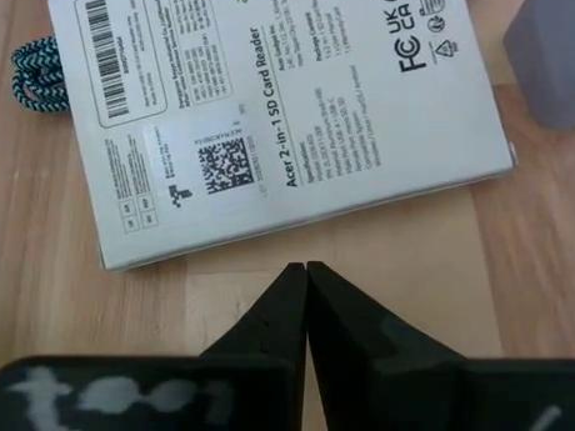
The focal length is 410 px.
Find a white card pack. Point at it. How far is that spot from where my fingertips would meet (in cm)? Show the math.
Where the fingertips would meet: at (308, 281), depth ~ 11.0 cm
White card pack: at (281, 111), depth ~ 11.0 cm
Ahead = object depth - fingertip depth = 11.0 - 11.0 = 0.0 cm
Right of the fingertips ~ -0.7 cm
Down from the fingertips ~ -4.6 cm
Total distance = sqrt(ahead**2 + right**2 + down**2) = sqrt(0.0**2 + (-0.7)**2 + (-4.6)**2) = 4.7 cm
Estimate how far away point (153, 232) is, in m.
0.109
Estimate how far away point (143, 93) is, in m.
0.112
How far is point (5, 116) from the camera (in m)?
0.148
